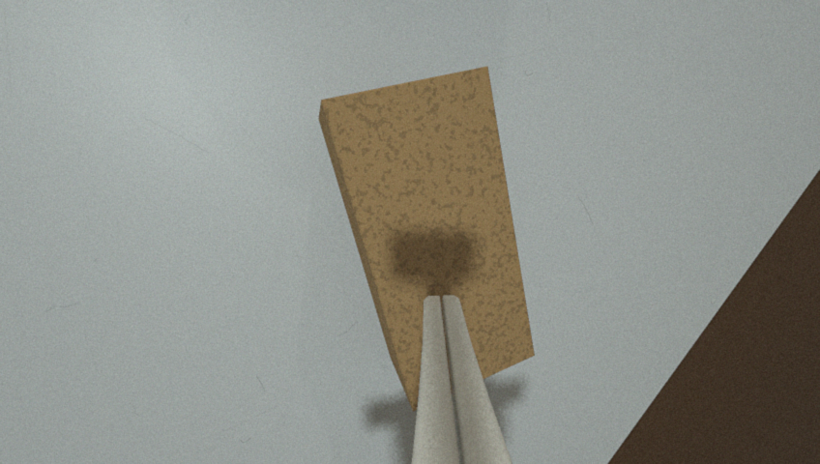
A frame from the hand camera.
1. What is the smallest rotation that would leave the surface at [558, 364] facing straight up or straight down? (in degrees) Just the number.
0
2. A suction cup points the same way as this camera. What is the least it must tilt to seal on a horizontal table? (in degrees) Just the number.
20
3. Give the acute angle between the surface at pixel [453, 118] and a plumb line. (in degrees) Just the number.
90
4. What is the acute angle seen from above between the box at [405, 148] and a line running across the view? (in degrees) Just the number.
76
